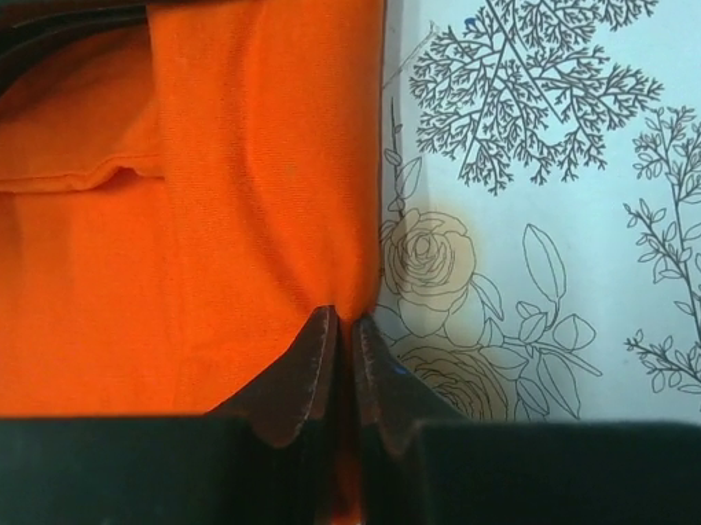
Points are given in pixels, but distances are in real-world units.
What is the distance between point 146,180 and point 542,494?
0.551ft

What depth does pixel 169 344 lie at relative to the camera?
0.174m

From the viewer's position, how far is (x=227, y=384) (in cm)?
16.0

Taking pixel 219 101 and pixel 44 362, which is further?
pixel 44 362

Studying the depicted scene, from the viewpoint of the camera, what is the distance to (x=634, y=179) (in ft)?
0.420

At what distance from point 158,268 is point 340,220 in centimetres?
7.2

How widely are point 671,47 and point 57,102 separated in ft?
0.608

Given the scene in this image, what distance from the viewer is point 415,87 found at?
0.481ft

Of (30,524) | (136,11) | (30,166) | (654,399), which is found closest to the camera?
(30,524)

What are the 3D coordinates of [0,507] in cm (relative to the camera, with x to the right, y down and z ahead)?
(-2.0, 1.4, 3.0)

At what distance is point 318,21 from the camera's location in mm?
136

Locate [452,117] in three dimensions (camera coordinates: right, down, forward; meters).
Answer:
(0.027, -0.039, 0.144)

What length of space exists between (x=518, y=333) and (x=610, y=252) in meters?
0.030

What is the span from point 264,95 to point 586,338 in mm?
103

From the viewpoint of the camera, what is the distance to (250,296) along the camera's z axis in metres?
0.149

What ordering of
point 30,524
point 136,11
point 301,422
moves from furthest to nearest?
point 136,11 → point 301,422 → point 30,524

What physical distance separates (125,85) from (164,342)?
0.277ft

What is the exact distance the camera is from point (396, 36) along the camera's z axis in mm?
148

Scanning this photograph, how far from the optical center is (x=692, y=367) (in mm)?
126

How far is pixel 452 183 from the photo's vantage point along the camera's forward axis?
144 millimetres

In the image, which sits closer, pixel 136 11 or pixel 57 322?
pixel 136 11

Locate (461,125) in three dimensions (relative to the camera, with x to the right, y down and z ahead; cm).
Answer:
(2.9, -3.6, 14.3)

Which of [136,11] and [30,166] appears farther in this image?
[30,166]
